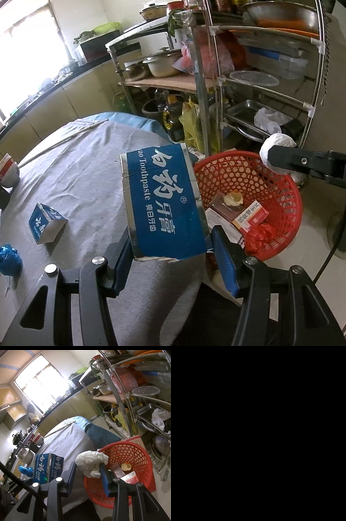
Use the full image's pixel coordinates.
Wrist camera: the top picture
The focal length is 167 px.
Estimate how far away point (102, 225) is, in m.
0.25
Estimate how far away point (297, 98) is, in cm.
31.8
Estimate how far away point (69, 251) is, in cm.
22.9
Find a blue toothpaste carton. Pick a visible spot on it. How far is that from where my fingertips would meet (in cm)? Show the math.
Where the fingertips would meet: at (172, 229), depth ≈ 13.1 cm
Blue toothpaste carton: at (162, 201), depth ≈ 11.2 cm
Ahead = object depth − fingertip depth = 11.2 − 13.1 = -1.9 cm
Right of the fingertips ≈ -0.7 cm
Down from the fingertips ≈ -2.5 cm
Straight-line distance = √(ahead² + right² + down²) = √((-1.9)² + (-0.7)² + (-2.5)²) = 3.2 cm
